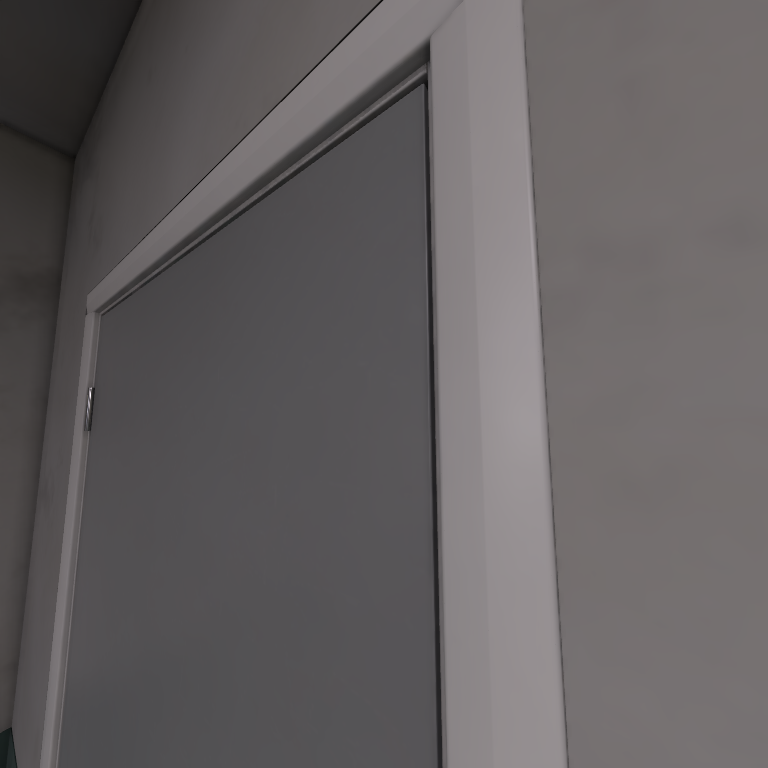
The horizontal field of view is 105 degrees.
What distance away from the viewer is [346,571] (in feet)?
0.626

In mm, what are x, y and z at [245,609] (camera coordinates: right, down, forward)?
(-119, 194, 251)

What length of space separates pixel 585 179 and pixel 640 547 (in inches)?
5.47

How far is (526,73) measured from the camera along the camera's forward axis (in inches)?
5.31

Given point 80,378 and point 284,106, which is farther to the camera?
point 80,378

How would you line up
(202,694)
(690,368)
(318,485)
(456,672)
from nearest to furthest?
(690,368)
(456,672)
(318,485)
(202,694)

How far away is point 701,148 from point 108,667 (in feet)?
2.606

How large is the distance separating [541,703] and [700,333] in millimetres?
146

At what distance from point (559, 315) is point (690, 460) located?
0.064 meters

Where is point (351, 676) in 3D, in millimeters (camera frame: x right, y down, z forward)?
(-20, 183, 182)

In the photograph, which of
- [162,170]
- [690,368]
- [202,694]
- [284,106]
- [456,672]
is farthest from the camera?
[162,170]

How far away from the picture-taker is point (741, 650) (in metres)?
0.085

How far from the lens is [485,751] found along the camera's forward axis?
4.79 inches

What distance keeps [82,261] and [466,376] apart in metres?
1.031

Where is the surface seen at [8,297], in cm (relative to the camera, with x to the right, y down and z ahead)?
(-105.3, -24.3, 81.7)

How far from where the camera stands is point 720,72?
0.318ft

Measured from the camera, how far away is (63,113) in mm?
798

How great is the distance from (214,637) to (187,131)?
58.4 cm

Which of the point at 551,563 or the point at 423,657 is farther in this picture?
the point at 423,657

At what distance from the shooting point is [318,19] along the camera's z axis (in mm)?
231

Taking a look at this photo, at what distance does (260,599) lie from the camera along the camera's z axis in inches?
9.44

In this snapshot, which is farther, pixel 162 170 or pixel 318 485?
pixel 162 170

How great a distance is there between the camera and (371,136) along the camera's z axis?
209mm
